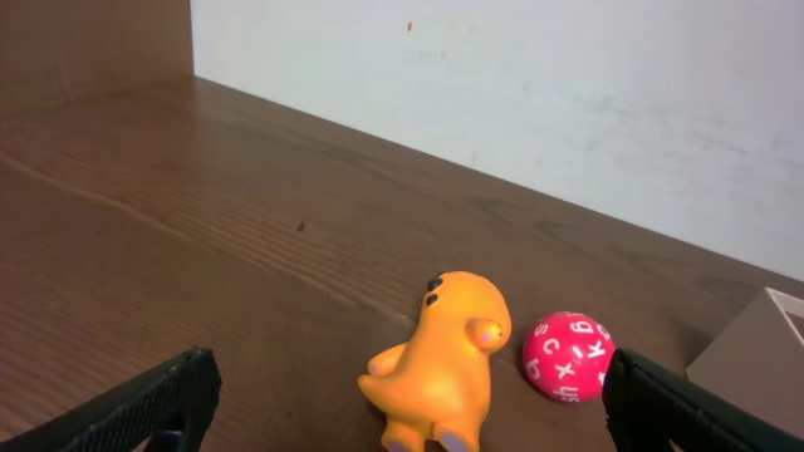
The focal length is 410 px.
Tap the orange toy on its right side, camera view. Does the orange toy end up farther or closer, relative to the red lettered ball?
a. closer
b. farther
b.
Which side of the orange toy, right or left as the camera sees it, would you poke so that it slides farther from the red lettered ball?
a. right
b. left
a.
